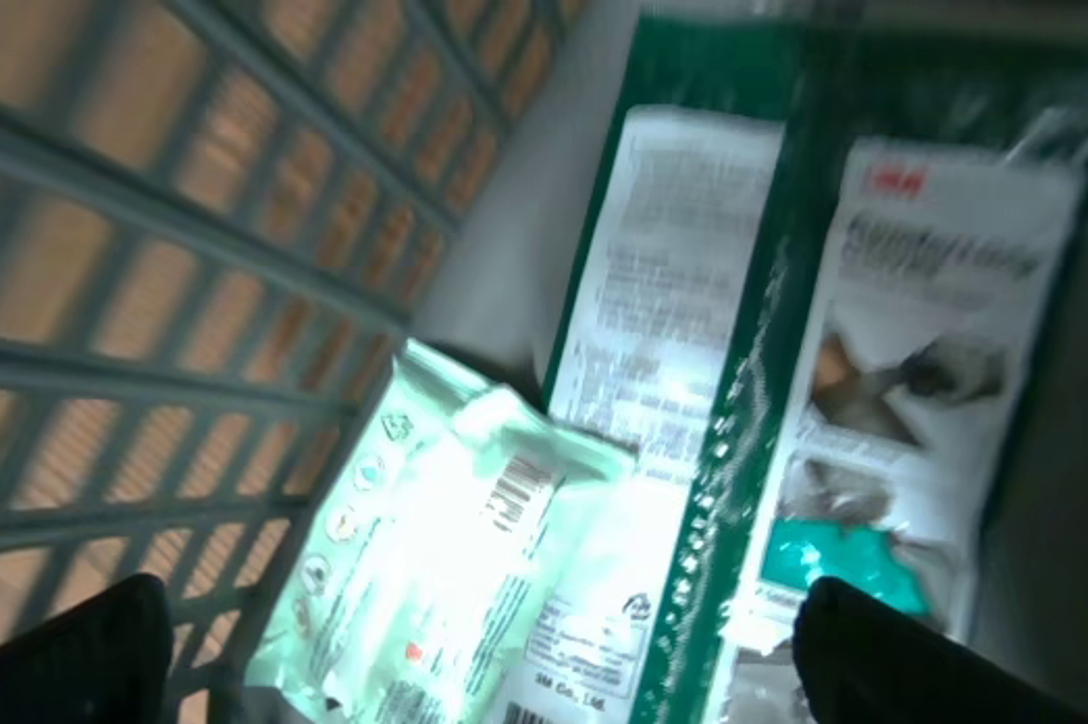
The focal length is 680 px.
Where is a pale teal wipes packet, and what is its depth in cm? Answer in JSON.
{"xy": [475, 485], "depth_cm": 21.4}
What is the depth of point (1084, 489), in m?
0.179
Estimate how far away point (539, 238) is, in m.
0.225
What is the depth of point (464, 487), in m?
0.215
